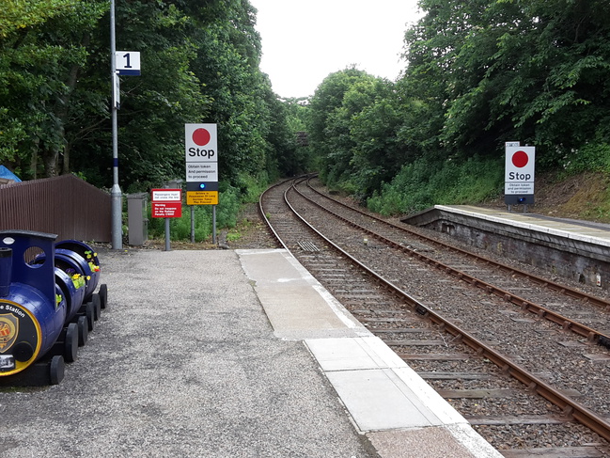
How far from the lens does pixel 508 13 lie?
77.0 ft

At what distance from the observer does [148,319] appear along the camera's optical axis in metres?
8.11

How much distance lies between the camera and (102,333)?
735 cm

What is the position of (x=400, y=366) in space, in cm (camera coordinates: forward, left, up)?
(635, -102, -146)

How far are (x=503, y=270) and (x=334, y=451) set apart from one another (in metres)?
10.3

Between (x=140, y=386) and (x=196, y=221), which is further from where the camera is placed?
(x=196, y=221)

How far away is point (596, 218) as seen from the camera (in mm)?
18378

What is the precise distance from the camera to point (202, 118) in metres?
22.2

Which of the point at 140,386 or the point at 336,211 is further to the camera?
the point at 336,211

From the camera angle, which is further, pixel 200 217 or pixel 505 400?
pixel 200 217

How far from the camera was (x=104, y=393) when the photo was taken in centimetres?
538

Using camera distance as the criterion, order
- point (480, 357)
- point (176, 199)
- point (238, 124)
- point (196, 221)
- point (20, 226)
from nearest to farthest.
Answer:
point (480, 357) → point (20, 226) → point (176, 199) → point (196, 221) → point (238, 124)

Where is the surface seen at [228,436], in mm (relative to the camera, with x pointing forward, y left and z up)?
(4557, 586, -1597)

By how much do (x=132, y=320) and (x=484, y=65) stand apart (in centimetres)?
2033

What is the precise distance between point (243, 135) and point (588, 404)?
25148mm

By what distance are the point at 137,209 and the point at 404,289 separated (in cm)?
775

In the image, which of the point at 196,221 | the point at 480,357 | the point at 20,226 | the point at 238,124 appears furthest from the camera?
the point at 238,124

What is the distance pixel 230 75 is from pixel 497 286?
59.7ft

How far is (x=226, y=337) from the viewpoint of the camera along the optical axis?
7.34 metres

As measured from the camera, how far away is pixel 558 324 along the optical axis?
29.8 ft

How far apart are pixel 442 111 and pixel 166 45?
1533cm

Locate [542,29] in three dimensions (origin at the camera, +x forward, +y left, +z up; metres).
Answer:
(22.58, -8.97, 7.52)

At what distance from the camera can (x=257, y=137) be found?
35.5 m
